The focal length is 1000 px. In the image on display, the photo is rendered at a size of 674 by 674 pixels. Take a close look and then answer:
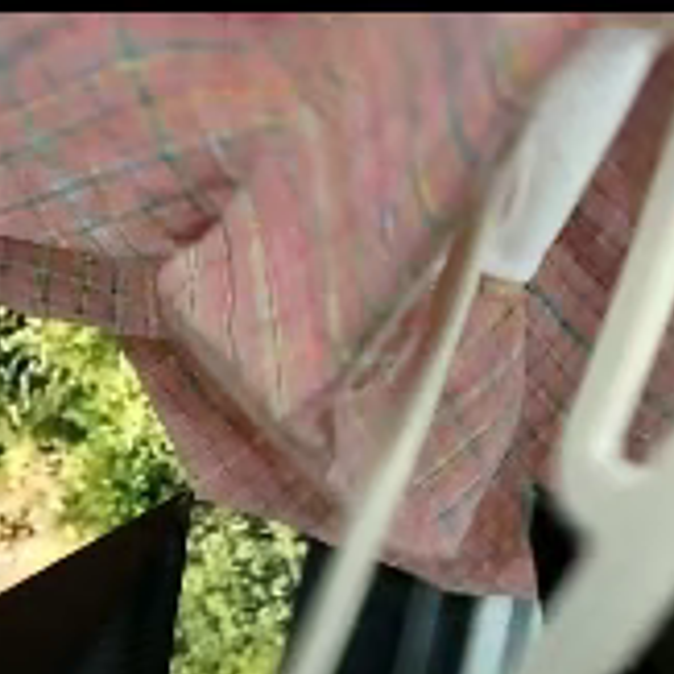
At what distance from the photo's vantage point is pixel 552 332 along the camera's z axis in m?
0.339

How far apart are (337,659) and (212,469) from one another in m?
0.079

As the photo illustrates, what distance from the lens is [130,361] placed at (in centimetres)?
30.3

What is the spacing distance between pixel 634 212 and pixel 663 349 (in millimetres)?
47

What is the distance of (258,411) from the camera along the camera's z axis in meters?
0.309

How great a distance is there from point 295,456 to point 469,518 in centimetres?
6.5

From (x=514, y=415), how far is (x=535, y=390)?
1.1 cm

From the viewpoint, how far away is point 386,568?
33.7cm

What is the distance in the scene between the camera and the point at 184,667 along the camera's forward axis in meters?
0.304

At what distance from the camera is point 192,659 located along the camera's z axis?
1.002 ft

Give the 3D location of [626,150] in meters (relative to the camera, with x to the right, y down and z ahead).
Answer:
(0.096, -0.062, 0.334)

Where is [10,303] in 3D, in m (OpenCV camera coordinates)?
(-0.095, -0.010, 0.289)

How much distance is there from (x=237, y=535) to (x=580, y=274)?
0.145 metres

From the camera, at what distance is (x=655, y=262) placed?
0.336 metres

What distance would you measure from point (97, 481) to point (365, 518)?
8.8 cm

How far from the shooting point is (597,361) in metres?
0.338

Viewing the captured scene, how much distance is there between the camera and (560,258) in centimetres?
34.1

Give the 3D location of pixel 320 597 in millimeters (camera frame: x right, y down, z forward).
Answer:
(-5, 86, 324)
